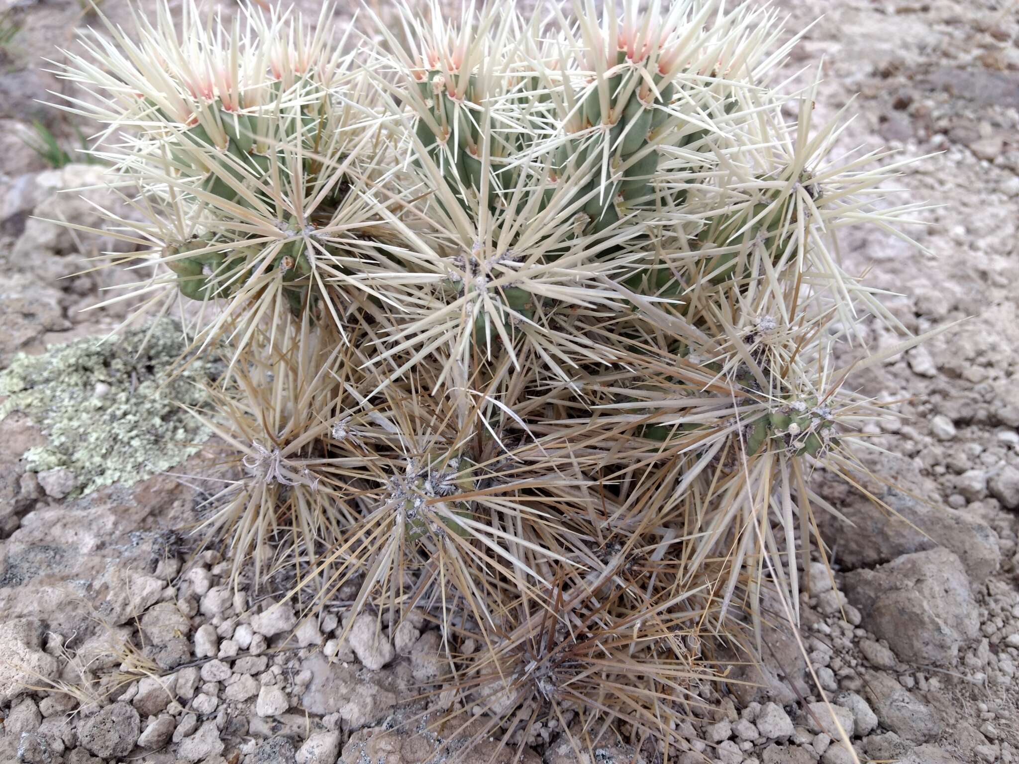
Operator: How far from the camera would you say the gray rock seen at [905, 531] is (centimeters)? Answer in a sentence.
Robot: The gray rock seen at [905, 531] is at a depth of 34.8 centimeters.
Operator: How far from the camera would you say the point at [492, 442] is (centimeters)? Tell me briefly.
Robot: The point at [492, 442] is at a depth of 28.9 centimeters.
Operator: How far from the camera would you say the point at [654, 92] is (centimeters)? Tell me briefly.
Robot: The point at [654, 92] is at a depth of 25.0 centimeters.
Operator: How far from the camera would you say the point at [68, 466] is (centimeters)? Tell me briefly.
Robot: The point at [68, 466] is at a depth of 35.2 centimeters.
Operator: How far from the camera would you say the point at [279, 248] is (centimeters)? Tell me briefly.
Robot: The point at [279, 248] is at a depth of 27.6 centimeters.
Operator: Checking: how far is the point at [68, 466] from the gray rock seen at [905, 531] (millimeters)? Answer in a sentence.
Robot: The gray rock seen at [905, 531] lies at a distance from the point at [68, 466] of about 297 millimeters.
